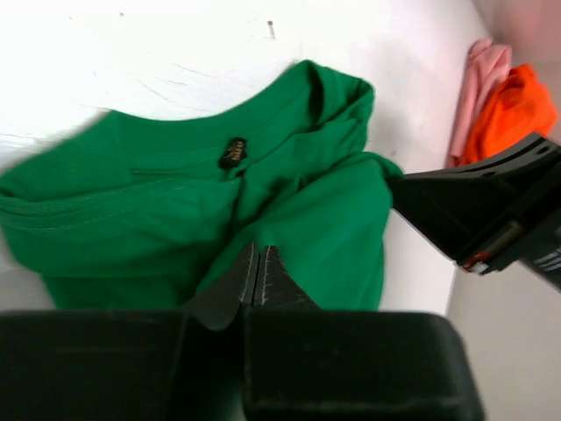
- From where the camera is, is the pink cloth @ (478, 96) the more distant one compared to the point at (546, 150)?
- yes
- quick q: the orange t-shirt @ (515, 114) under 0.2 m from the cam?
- no
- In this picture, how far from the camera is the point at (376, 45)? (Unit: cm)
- 28.6 cm
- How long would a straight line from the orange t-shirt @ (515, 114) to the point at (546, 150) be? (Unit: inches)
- 11.1 in
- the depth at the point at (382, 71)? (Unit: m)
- 0.303 m
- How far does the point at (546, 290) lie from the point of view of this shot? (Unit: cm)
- 60.2 cm
